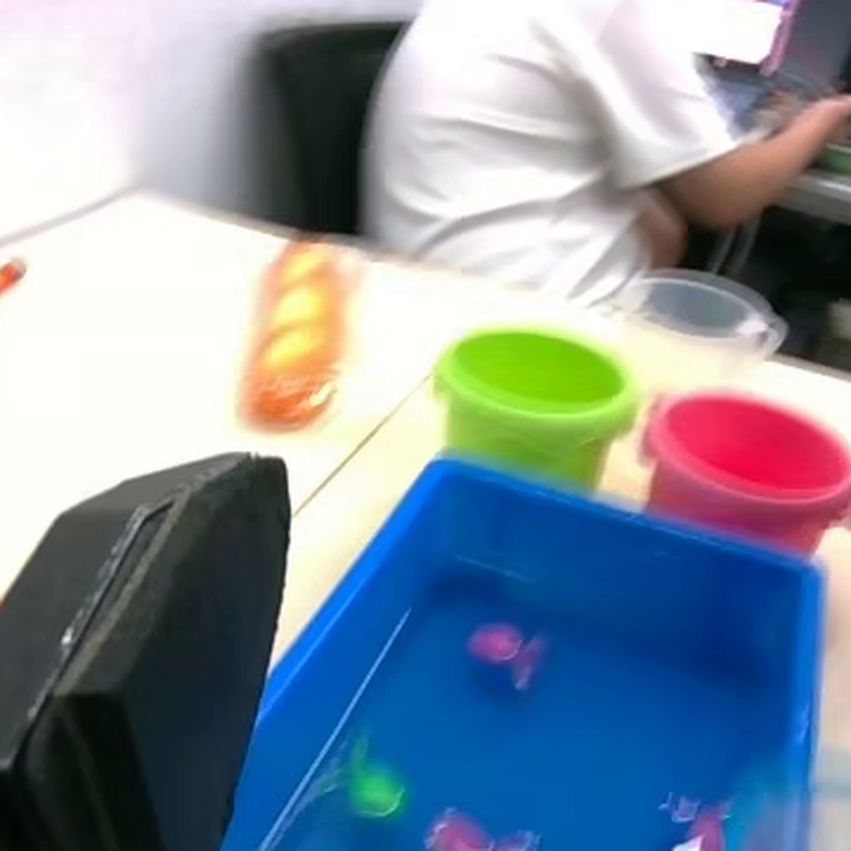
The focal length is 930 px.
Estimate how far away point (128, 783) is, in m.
0.064
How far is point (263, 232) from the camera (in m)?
0.859
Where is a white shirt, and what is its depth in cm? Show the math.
Pixel: (544, 91)
Edges: (385, 72), (715, 156)
Apparent span = √((715 - 385)² + (156 - 72)²) = 341 px
True span ≈ 35.4 cm
Depth = focal length · true span / apparent span = 930 · 35.4 / 341 = 96.5 cm
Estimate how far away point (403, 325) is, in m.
0.750
